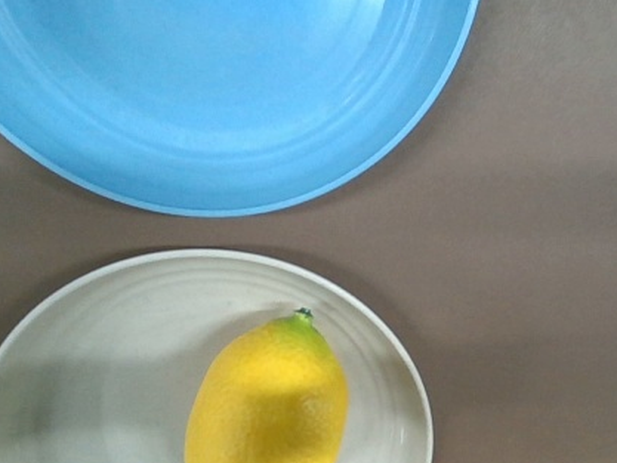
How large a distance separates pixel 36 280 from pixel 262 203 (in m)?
0.10

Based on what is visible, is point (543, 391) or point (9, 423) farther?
point (543, 391)

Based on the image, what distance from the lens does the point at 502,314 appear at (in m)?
0.26

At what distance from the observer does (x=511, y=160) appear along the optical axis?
0.790ft

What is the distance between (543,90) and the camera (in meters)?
0.23

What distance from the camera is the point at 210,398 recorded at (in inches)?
8.46

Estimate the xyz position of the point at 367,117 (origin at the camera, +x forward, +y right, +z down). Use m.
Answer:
(0.220, 0.023, -0.043)

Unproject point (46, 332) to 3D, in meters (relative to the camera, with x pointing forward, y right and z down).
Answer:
(0.237, -0.103, 0.040)

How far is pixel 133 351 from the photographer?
25.4 cm

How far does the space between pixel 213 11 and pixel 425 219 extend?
0.383 feet

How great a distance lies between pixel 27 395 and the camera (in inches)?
9.81

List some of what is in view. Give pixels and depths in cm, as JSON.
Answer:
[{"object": "beige plate", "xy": [93, 376], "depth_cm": 25.6}, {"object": "yellow lemon", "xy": [265, 420], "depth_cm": 20.6}]

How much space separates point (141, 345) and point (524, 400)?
0.602 feet

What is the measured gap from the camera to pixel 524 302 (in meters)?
0.26

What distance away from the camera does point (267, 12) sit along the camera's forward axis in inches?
8.76

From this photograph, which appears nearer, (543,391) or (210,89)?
(210,89)

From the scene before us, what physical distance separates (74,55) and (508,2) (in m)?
0.17

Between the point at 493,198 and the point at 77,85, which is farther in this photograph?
the point at 493,198
